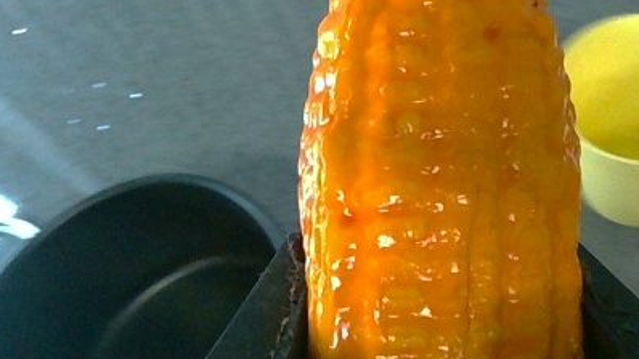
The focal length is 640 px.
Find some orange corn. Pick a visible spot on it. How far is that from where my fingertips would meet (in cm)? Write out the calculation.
Where the fingertips would meet: at (405, 248), depth ~ 10.0 cm
Orange corn: at (445, 178), depth ~ 7.5 cm
Ahead = object depth - fingertip depth = 7.5 - 10.0 = -2.5 cm
Right of the fingertips ~ 0.3 cm
Down from the fingertips ~ -1.4 cm
Straight-line distance = sqrt(ahead**2 + right**2 + down**2) = sqrt((-2.5)**2 + 0.3**2 + (-1.4)**2) = 2.9 cm
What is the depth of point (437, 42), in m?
0.080
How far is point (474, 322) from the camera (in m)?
0.070
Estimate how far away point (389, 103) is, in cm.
7.8
